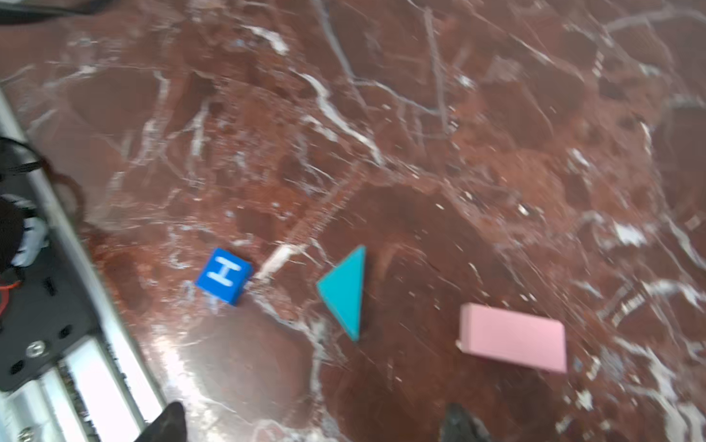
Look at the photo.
| range to the teal triangular wedge seen at <344, 291> | 212 mm |
| the pink rectangular block seen at <512, 336> depth estimate | 230 mm |
| point <320, 353> or point <286, 25> in front | Point <320, 353> |
| point <397, 241> distance from viewpoint | 260 mm |
| point <373, 252> distance from lens | 255 mm |
